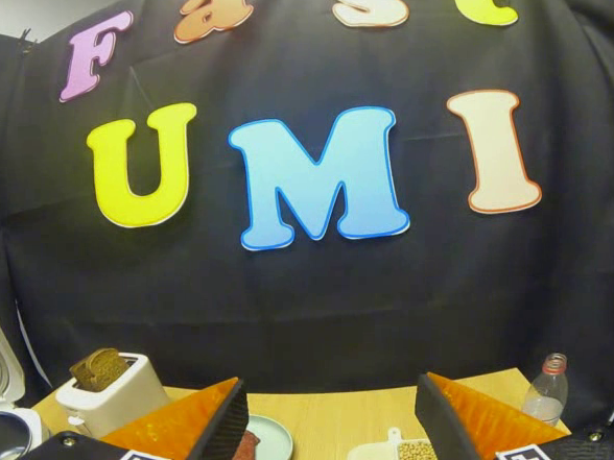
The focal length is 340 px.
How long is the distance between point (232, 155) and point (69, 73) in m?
0.678

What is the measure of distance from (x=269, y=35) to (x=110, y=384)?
0.879 meters

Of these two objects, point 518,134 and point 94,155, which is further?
point 94,155

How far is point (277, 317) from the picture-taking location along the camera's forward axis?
27.06 inches

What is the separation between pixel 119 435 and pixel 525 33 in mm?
1031

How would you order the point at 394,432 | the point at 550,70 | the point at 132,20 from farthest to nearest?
the point at 132,20
the point at 550,70
the point at 394,432

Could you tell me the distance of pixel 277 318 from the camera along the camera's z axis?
0.688 m

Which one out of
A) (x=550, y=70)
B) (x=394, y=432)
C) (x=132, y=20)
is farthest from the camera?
(x=132, y=20)

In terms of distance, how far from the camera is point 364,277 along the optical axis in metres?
0.660

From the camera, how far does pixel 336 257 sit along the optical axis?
66.6 centimetres

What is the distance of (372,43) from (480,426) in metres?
0.792

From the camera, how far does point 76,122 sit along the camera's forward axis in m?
0.717

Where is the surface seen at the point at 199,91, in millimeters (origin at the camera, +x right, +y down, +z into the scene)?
(-249, -362, 683)

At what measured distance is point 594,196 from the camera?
0.524 metres

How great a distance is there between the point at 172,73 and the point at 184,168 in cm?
28.6

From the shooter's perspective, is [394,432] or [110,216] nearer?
[394,432]

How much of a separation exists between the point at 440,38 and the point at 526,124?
0.305 meters

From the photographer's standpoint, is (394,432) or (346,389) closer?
(394,432)

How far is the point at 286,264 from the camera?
67.9 centimetres

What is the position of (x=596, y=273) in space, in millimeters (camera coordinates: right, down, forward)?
(624, 102, 516)

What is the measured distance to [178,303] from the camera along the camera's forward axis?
2.340 ft

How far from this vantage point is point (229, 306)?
27.52 inches

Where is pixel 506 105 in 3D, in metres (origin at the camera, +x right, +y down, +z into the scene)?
(0.436, -0.318, 0.597)
